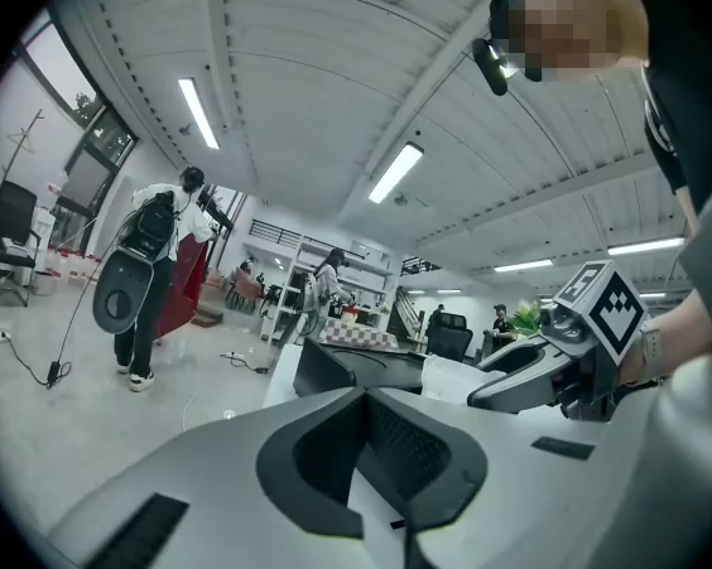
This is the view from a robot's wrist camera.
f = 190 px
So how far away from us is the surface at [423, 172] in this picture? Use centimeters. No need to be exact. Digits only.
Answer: 228
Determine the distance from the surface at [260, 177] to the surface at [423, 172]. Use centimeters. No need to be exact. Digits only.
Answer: 304
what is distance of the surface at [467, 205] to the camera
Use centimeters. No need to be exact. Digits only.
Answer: 258
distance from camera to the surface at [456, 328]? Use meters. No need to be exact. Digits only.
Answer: 2.01
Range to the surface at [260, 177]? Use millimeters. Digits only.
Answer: 3326
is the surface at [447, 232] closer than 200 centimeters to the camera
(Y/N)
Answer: N
